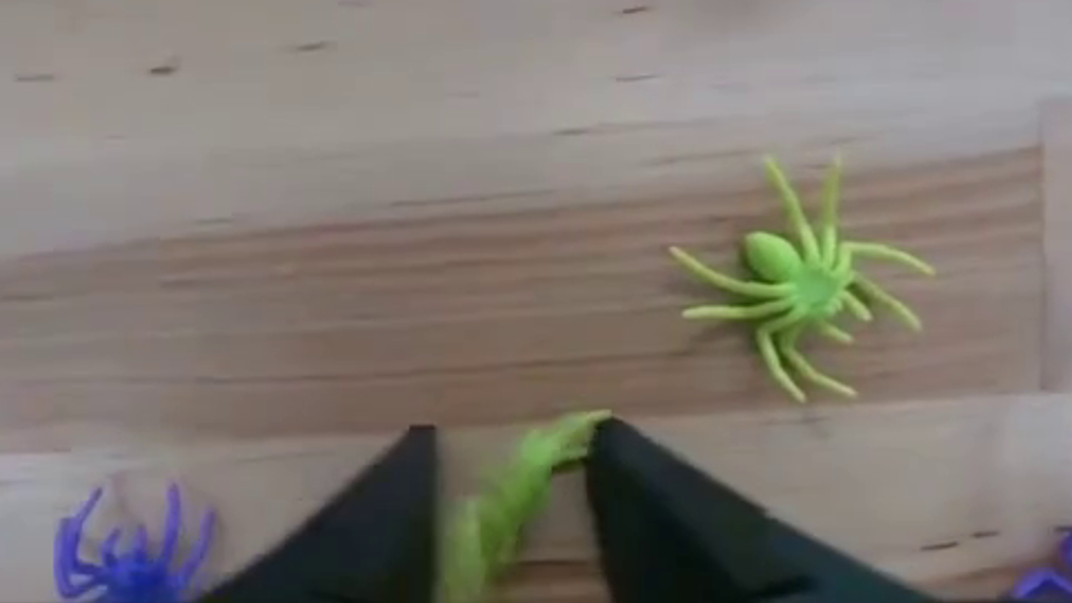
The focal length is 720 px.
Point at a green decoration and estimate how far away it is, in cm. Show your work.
Location: (492, 517)
Edges: (442, 596), (565, 416)
Apparent size = sqrt((565 - 442)^2 + (596 - 416)^2) = 218 px
True size ≈ 3.4 cm
Distance = focal length * true size / apparent size = 720 * 3.4 / 218 = 11.2 cm
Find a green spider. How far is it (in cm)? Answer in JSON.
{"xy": [804, 294], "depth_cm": 10.5}
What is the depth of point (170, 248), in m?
0.110
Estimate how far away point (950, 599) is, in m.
0.108
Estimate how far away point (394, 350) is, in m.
0.109
